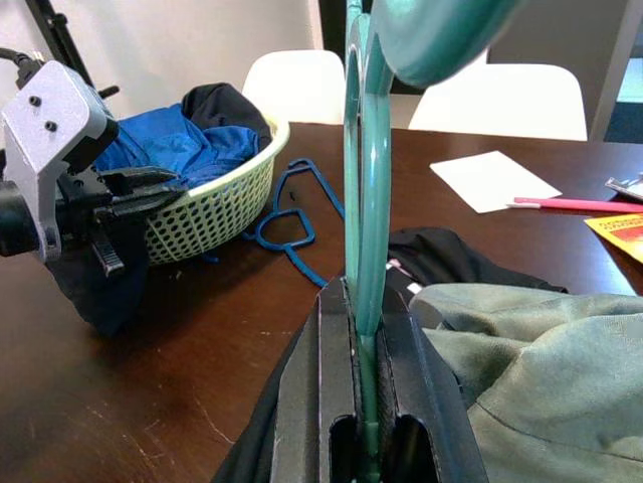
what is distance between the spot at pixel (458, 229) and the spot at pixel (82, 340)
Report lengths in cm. 36.1 cm.
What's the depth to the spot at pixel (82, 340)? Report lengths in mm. 345 mm.
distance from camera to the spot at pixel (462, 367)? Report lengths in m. 0.199 m.
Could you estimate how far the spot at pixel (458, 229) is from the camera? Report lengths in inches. 16.2 in.
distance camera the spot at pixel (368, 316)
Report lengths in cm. 7.7 cm.
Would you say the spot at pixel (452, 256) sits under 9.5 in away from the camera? No.
